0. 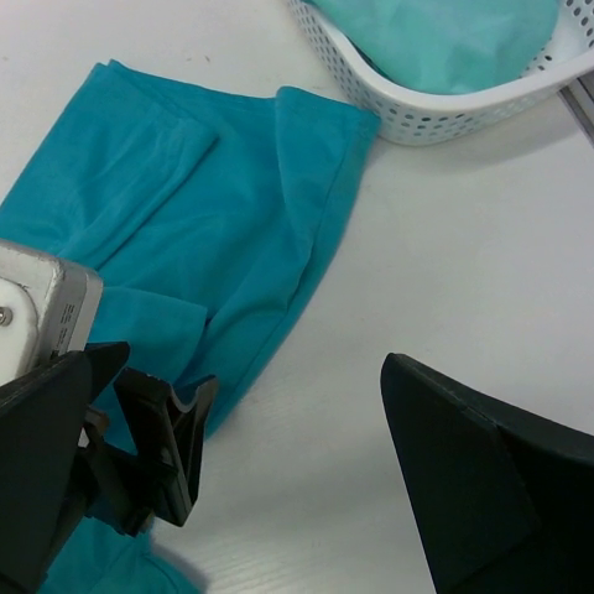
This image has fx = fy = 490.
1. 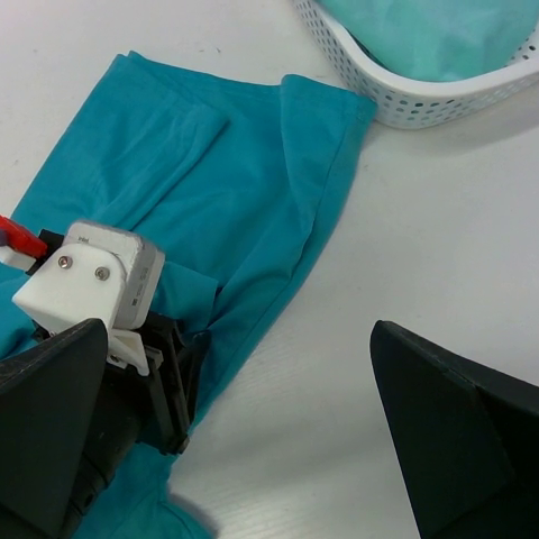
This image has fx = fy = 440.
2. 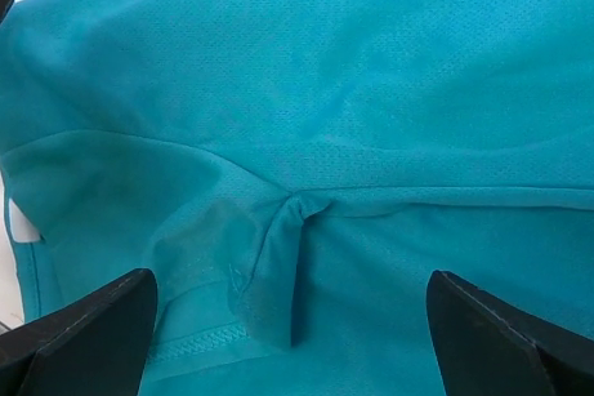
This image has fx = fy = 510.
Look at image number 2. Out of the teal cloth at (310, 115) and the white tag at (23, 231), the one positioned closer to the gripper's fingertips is the teal cloth.
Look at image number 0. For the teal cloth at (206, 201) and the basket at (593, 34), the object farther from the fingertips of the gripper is the basket.
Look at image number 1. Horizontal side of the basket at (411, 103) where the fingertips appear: left
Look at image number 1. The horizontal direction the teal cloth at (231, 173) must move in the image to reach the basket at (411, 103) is right.
